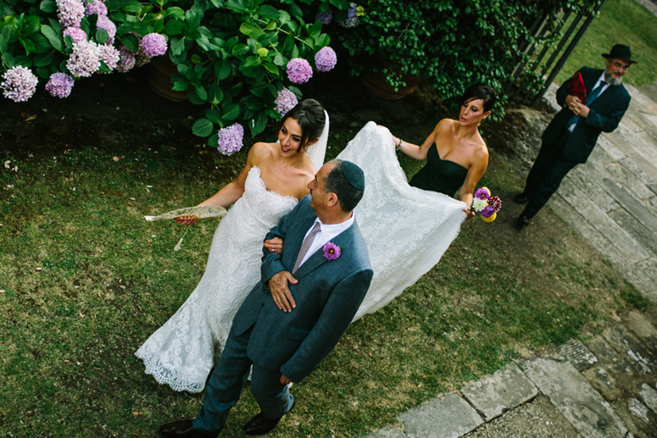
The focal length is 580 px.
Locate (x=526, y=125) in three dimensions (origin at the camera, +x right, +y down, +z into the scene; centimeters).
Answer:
(299, -140, 886)

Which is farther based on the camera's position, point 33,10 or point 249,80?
point 249,80

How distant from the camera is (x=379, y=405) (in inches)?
174

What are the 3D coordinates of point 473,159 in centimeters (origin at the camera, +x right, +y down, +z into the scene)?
(117, -48, 474)

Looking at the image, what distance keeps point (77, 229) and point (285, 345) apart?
2.43 meters

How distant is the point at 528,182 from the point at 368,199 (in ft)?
11.4

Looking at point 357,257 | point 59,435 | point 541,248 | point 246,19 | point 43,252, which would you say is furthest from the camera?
point 541,248

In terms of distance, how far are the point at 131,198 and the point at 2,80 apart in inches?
54.7

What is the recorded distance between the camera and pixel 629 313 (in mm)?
6336

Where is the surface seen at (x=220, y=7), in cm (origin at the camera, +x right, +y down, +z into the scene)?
(-98, -192, 532)

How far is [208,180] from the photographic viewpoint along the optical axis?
18.4 feet

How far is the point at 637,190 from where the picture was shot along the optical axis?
27.9 ft

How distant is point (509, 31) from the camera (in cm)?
681

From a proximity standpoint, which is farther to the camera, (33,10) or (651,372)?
(651,372)

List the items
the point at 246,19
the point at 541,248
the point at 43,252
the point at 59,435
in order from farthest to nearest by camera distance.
the point at 541,248, the point at 246,19, the point at 43,252, the point at 59,435

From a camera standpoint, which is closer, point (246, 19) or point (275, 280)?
point (275, 280)

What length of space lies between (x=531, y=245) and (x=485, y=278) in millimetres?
1057

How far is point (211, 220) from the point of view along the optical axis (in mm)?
5312

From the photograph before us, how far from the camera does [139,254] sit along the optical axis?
15.4 ft

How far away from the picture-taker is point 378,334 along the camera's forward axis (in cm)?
496

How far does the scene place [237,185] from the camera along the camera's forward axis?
3.80 metres

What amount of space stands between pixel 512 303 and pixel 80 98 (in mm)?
4711

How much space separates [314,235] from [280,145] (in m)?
0.82
